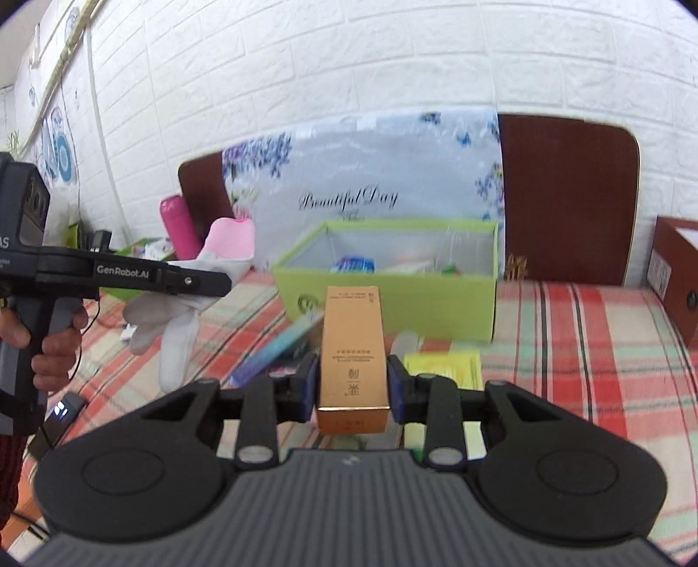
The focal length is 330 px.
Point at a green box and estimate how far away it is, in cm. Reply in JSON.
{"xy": [393, 301], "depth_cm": 36.5}
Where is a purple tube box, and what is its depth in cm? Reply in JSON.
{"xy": [271, 358], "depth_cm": 33.9}
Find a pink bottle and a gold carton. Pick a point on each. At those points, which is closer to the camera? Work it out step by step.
Pink bottle: at (179, 227), depth ≈ 61.6 cm
Gold carton: at (352, 349), depth ≈ 13.8 cm
Comparison: 13.8 < 61.6
Answer: gold carton
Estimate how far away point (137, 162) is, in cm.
69.6
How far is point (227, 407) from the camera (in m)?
0.09
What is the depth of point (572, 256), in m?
0.40
